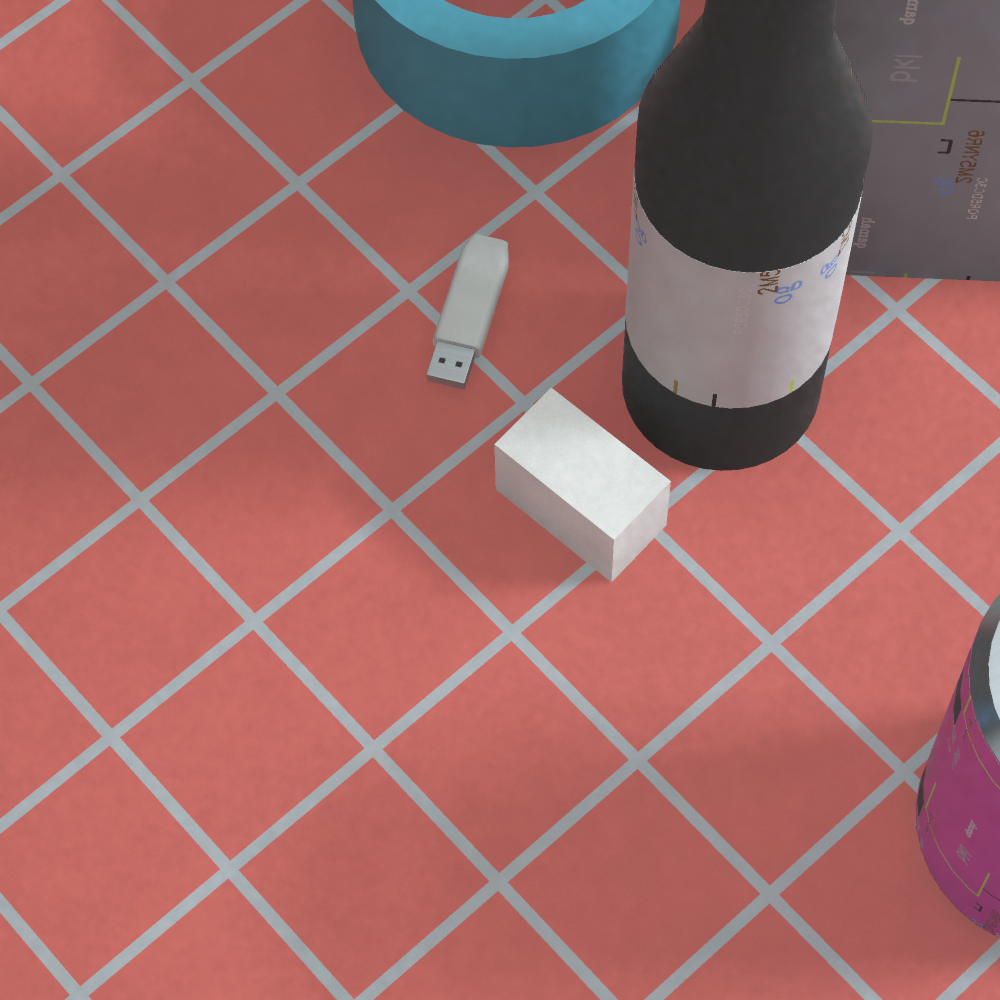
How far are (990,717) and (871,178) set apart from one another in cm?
19.4

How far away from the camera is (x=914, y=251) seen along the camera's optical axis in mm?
797

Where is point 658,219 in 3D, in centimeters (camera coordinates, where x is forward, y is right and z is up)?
(68.1, 4.1, 7.2)

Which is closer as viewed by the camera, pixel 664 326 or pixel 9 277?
pixel 664 326

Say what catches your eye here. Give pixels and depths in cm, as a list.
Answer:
- plug (468, 310): 80.0 cm

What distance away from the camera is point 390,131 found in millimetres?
838

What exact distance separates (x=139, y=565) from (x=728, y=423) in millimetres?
177

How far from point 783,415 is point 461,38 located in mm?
151

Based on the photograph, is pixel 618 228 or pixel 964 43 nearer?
pixel 964 43

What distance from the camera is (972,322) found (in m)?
0.805

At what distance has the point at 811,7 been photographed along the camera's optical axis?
60.8 centimetres

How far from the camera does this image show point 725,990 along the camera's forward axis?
0.716m

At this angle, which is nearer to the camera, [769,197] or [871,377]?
[769,197]

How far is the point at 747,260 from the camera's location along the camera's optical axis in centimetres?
67.6

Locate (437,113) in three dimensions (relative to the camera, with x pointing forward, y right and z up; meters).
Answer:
(0.829, -0.020, 0.121)

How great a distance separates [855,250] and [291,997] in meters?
0.279

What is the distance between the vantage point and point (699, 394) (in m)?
0.745

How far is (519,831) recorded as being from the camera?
0.737m
